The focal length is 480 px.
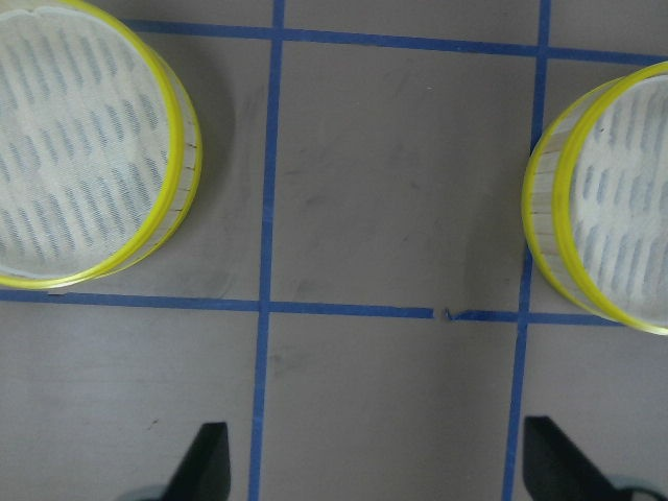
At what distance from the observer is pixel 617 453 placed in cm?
45.9

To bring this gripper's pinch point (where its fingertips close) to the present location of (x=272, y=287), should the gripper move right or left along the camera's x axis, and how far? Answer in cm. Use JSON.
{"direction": "left", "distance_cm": 7.1}

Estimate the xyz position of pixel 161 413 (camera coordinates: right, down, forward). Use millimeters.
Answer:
(-162, 151, 437)

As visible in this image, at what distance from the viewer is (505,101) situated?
433mm

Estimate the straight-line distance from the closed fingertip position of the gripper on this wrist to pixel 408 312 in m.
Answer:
0.286

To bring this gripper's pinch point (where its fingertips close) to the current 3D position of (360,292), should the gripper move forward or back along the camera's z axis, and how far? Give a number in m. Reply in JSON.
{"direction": "forward", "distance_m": 0.278}

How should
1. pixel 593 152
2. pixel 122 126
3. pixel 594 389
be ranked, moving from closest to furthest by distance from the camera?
1. pixel 122 126
2. pixel 593 152
3. pixel 594 389

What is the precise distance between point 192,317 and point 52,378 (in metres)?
0.136

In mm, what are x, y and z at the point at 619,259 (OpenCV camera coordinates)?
(244, 11, 420)

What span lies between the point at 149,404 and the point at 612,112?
0.476 m

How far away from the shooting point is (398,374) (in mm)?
444

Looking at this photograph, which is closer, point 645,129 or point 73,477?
point 645,129

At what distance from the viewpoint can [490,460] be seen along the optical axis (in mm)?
454

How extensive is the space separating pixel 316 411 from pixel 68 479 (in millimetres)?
234

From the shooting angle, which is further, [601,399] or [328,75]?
[601,399]

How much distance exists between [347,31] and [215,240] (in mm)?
216

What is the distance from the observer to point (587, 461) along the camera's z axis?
11.7 centimetres

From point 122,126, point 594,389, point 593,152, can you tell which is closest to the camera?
point 122,126

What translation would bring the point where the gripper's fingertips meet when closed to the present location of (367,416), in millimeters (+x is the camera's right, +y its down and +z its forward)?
(15, 97, 286)

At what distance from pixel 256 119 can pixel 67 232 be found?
181mm

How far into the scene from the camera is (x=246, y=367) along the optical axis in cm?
43.7

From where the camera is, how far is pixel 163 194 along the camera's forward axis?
35.5 centimetres

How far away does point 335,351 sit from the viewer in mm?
440

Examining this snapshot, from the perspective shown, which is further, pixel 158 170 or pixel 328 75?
pixel 328 75

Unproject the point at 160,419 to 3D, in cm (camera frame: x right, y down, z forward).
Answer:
(-16.3, 15.6, 43.7)

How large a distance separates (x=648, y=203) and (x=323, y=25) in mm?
322

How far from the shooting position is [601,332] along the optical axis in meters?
0.452
